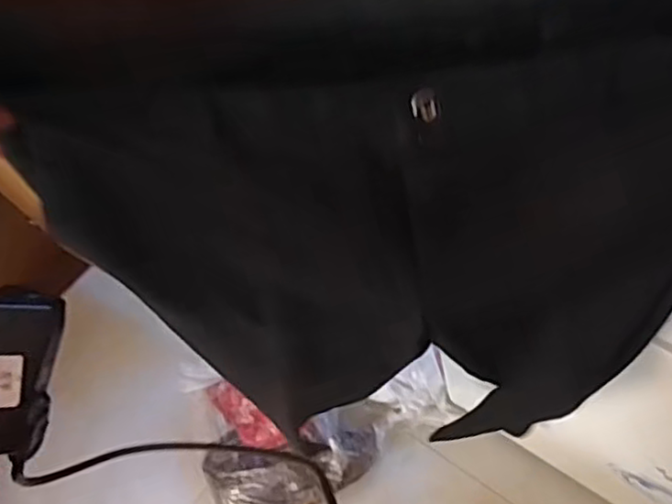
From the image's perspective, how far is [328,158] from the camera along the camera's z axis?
39.0 centimetres

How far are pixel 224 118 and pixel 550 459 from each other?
1154 millimetres

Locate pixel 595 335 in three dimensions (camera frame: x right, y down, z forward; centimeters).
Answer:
(25.6, 8.3, 61.7)

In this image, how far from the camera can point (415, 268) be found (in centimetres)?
50.2

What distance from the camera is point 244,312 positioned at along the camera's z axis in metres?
0.551

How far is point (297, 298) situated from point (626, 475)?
2.773ft

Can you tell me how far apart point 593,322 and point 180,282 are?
368 mm

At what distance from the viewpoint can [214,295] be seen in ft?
1.747

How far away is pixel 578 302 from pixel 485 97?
1.014 feet

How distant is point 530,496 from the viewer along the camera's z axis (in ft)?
4.385

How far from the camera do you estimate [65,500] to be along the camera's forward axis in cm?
148.3

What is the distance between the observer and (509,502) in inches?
53.42

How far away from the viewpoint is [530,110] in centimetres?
34.0

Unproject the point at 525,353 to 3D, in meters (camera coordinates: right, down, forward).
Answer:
(0.210, 0.112, 0.701)

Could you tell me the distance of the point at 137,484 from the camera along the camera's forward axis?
1.603m

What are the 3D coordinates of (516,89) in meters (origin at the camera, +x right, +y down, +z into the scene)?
(0.093, -0.082, 0.332)

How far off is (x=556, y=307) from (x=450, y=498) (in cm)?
95.2
